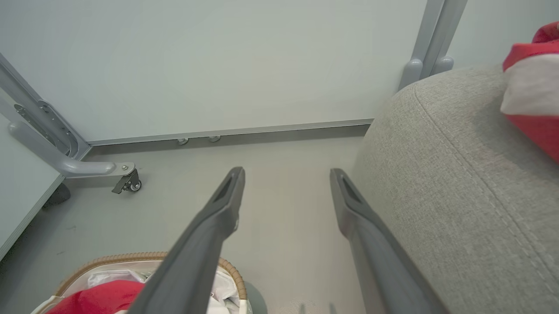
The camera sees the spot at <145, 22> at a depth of 43.1 cm.
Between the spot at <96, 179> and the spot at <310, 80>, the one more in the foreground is the spot at <310, 80>.
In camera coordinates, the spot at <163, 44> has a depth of 46.4 cm.
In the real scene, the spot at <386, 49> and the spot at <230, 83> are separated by 36.7 cm, point to point.
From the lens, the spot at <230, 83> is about 53.0 cm away.
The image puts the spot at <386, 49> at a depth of 46.7 cm.
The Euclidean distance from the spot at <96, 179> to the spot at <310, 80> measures 72.6 cm.
